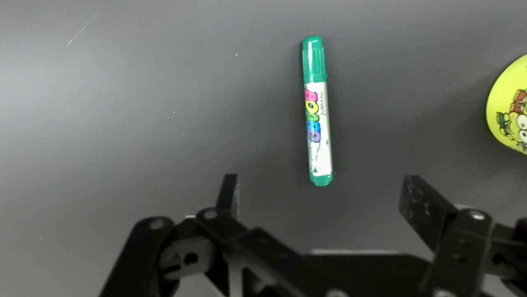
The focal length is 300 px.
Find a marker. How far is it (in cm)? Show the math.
Pixel: (313, 60)
Edges: (312, 36), (322, 185)
Size in the image = sqrt((322 - 312)^2 + (185 - 36)^2) = 149 px
True size ≈ 11.9 cm
Depth = focal length * true size / size in the image = 300 * 11.9 / 149 = 24.0 cm
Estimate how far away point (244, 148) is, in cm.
26.2
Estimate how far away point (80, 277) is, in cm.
30.7
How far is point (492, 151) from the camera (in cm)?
26.1
